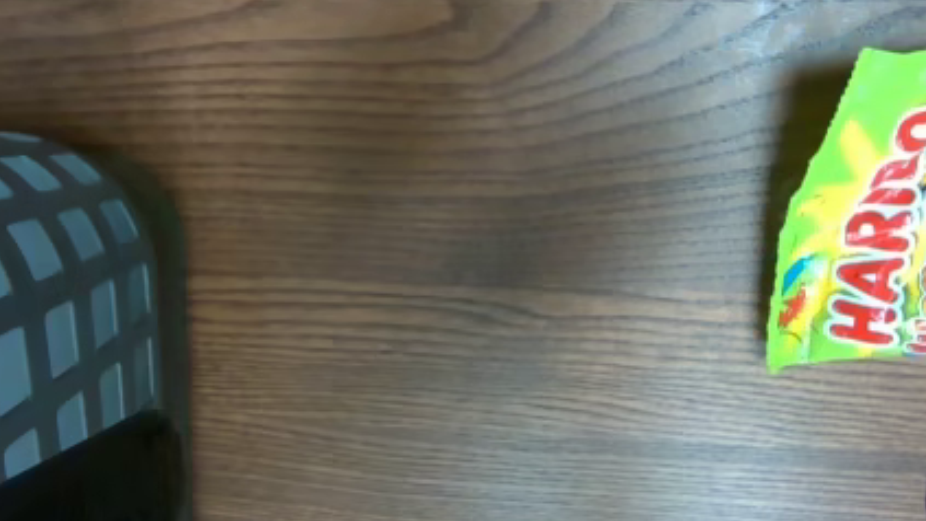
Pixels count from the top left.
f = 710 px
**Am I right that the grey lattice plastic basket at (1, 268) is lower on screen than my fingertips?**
no

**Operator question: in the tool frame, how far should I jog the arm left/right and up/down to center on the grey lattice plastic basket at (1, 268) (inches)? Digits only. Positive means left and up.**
[6.1, -1.3]

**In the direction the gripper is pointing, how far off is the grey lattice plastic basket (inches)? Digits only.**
3.9

